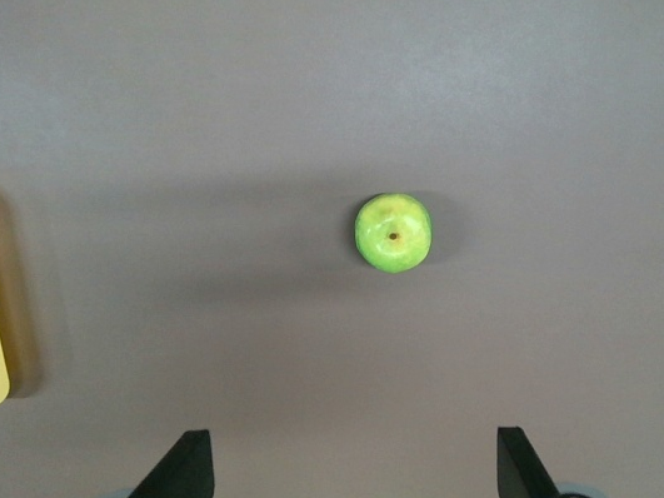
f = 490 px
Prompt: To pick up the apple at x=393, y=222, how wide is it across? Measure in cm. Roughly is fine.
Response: 7cm

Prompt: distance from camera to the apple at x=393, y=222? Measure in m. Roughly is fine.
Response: Maybe 0.47m.

